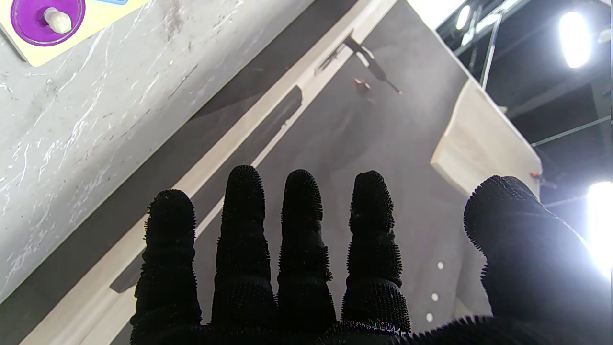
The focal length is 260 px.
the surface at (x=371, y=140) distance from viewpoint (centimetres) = 77.2
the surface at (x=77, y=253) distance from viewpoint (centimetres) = 41.5
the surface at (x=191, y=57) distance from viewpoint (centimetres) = 38.4
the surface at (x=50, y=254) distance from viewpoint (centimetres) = 39.9
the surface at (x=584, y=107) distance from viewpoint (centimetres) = 280.1
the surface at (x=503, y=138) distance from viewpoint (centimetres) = 106.7
